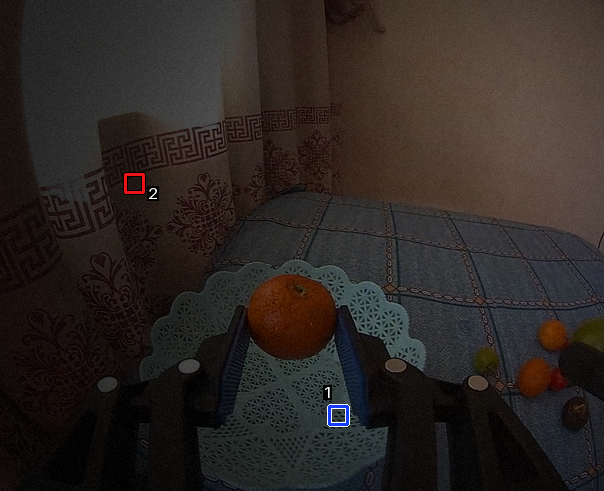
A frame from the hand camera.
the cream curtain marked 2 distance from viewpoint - 331 millimeters
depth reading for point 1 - 198 millimeters
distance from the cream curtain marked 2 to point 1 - 372 millimeters
